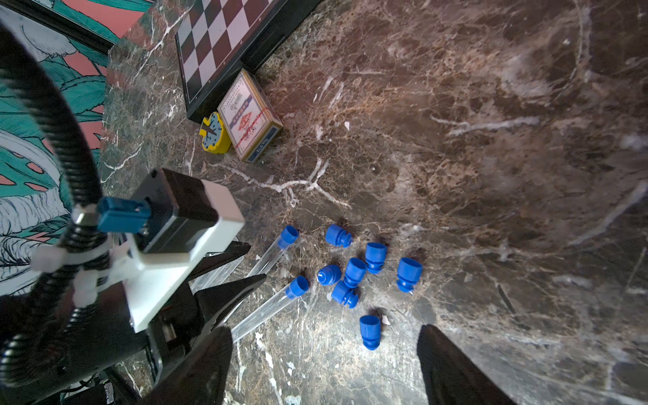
**Question:** As viewed from the wrist camera, by how much is the dark marble above or below the gripper's line? Reply in plain English.
**Answer:** 5.7 centimetres up in the tool frame.

**Question:** The bright blue stopper seen at (298, 287) closer than 6 centimetres to the fingertips?
**Answer:** No

**Question:** What left-right shift would put the TCP in line with the dark marble? Reply in plain English.
**Answer:** Estimate: 9.7 centimetres right.

**Question:** How far away along the pointing direction is the dark marble from the gripper fingertips? Reply in plain English.
**Answer:** 10.0 centimetres from the fingertips.

